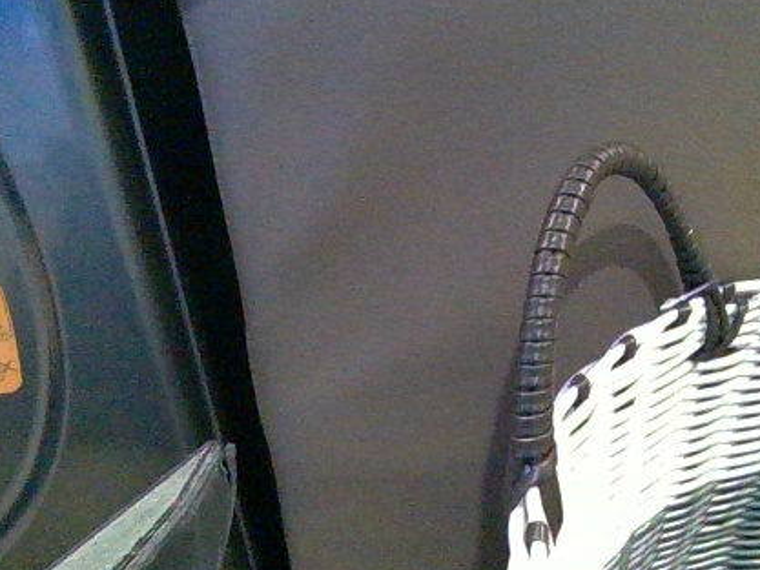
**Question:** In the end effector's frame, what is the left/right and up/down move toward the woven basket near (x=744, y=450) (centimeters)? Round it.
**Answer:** 14 centimeters to the right and 18 centimeters down

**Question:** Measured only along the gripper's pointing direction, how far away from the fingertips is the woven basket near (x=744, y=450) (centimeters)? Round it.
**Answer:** 20 centimeters

